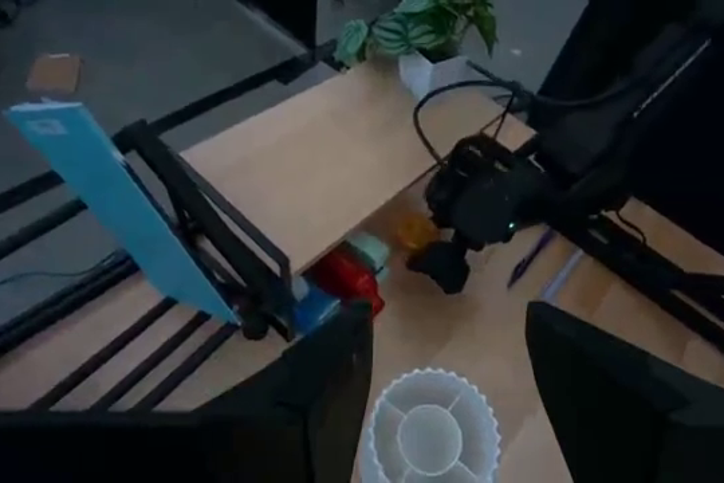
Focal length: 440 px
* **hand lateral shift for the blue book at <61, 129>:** left: 266 millimetres
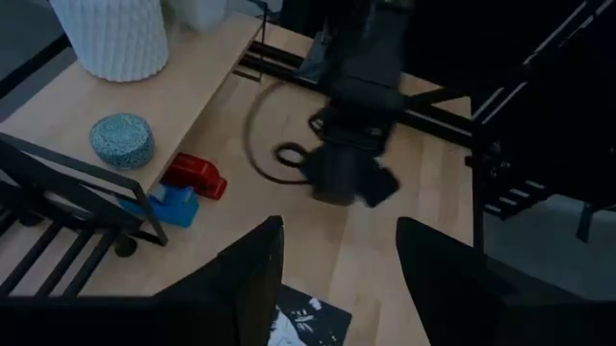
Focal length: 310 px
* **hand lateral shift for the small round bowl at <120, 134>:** left: 222 millimetres
